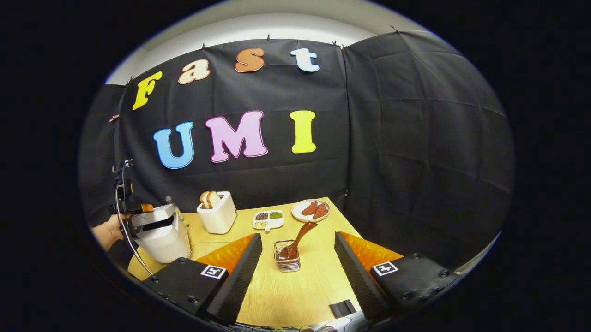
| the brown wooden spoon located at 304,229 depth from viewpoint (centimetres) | 39 |
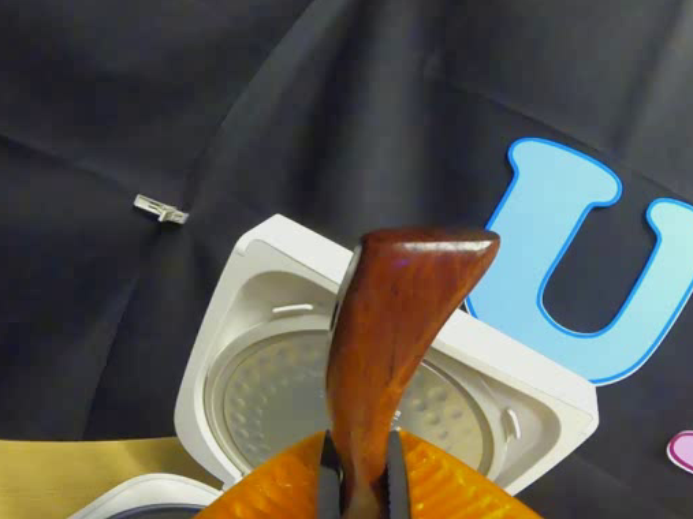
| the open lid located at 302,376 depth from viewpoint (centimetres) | 24 |
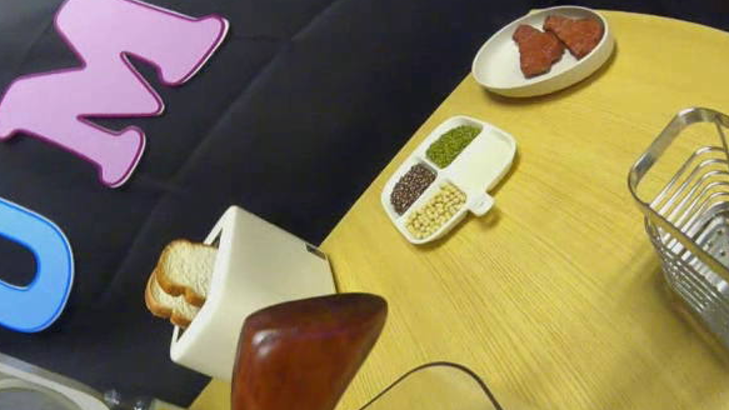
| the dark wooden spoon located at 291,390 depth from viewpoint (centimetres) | 8 |
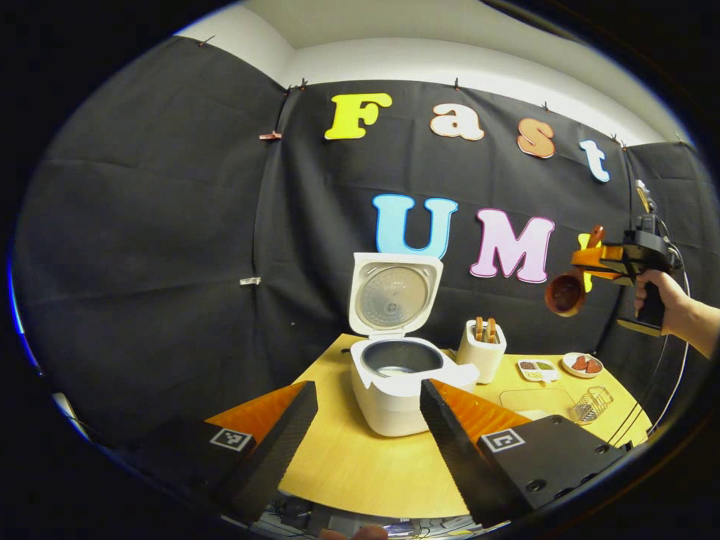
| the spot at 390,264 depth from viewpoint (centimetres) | 57 |
